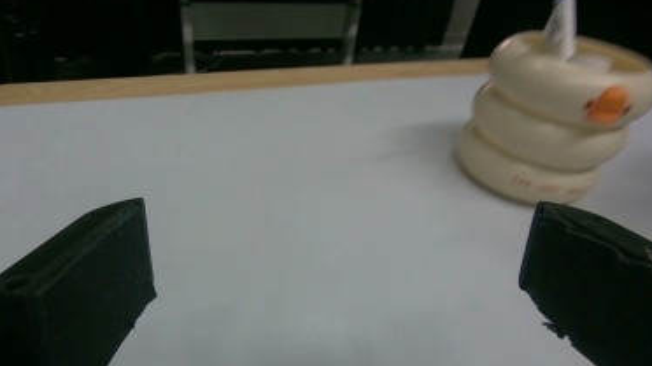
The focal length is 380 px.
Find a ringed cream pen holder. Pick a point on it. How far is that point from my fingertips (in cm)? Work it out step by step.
Where the fingertips would meet: pixel (332, 225), depth ≈ 11.4 cm
Ringed cream pen holder: pixel (556, 107), depth ≈ 23.2 cm
Forward = object depth - fingertip depth = 23.2 - 11.4 = 11.8 cm
Right of the fingertips ≈ 14.8 cm
Down from the fingertips ≈ -6.5 cm
Distance = √(forward² + right² + down²) = √(11.8² + 14.8² + (-6.5)²) = 20.0 cm
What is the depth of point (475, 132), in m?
0.288
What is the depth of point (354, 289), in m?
0.208
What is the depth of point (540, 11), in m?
1.147
